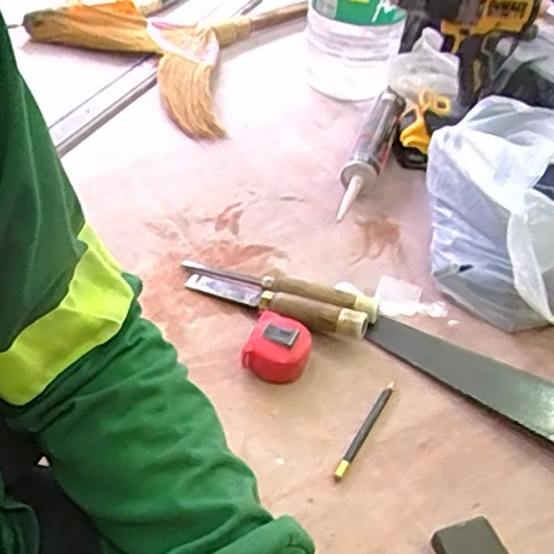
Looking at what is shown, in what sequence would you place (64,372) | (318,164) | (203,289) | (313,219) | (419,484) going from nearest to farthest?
1. (64,372)
2. (419,484)
3. (203,289)
4. (313,219)
5. (318,164)

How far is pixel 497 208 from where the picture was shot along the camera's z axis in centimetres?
75.1

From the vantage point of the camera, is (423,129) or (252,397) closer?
(252,397)

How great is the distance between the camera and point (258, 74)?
116.3 centimetres

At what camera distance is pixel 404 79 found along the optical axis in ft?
3.464

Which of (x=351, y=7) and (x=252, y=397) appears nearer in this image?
(x=252, y=397)

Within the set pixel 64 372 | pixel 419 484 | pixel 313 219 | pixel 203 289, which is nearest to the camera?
pixel 64 372

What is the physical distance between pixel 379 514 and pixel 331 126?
645 millimetres

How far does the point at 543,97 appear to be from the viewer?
1.004m

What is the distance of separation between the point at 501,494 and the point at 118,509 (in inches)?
15.46

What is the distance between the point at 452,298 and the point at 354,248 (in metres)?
0.137

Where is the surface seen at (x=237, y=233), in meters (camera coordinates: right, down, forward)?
(-0.050, -0.052, 0.854)

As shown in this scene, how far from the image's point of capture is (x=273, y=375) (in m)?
0.676

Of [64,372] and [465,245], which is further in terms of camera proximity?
[465,245]

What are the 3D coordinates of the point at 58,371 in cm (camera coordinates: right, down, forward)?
(-12.1, 5.3, 37.3)

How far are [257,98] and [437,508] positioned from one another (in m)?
0.741

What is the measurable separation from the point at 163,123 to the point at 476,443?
649 mm

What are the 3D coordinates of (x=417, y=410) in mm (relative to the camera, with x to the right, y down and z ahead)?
(140, 135, 676)

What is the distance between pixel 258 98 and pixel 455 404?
25.14 inches

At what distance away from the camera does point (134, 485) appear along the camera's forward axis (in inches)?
14.23

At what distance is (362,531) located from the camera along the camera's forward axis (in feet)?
1.863

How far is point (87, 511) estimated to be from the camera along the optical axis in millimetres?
374

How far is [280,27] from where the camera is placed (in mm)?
1222
